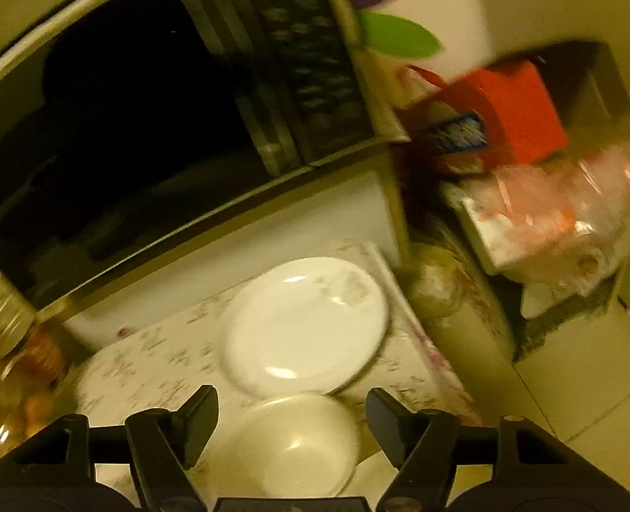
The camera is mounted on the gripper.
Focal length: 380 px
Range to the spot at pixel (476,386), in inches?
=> 23.2 in from the camera.
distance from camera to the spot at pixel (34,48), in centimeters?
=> Depth: 22.6 cm.
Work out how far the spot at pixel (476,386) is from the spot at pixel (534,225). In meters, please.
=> About 0.329 m, straight-line.
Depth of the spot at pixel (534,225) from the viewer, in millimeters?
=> Depth: 392 mm.
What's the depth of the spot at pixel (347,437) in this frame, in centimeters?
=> Maybe 25.8 cm.
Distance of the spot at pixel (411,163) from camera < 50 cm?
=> No
